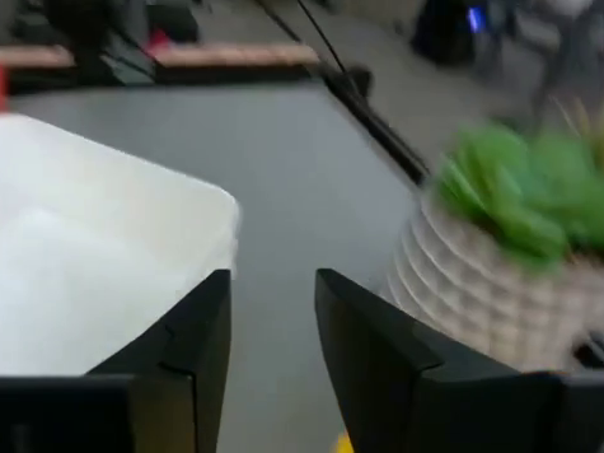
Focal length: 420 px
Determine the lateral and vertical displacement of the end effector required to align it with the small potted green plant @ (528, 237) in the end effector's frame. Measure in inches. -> right by 5.3 inches, down by 1.0 inches
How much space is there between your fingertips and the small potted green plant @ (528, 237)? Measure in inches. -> 6.7 inches
